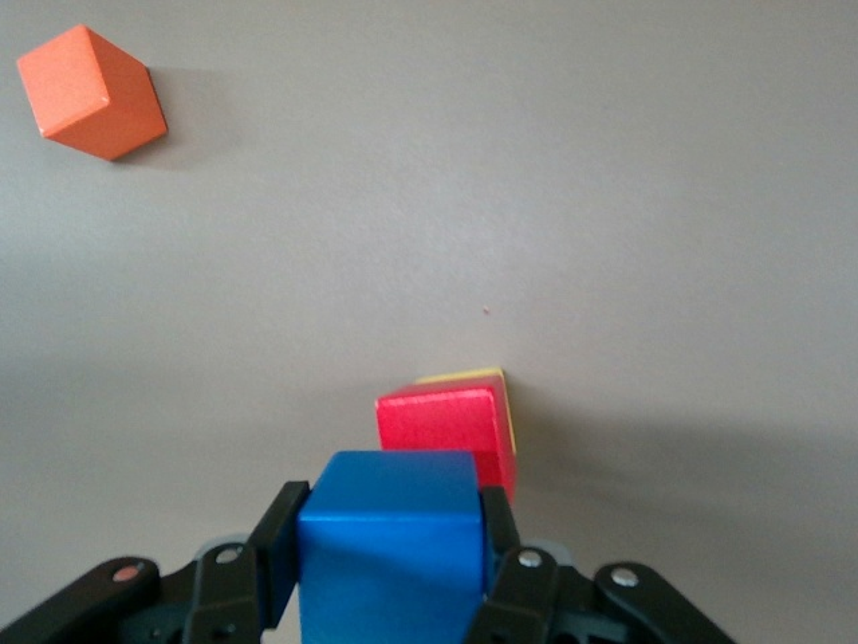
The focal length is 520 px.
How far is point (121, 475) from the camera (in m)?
0.348
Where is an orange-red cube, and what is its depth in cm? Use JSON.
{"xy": [90, 93], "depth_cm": 29.1}
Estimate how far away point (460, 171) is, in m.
0.301
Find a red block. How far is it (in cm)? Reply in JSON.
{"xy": [460, 412], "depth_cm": 19.3}
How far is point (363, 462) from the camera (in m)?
0.175
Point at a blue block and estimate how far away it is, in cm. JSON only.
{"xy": [389, 519], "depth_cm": 13.7}
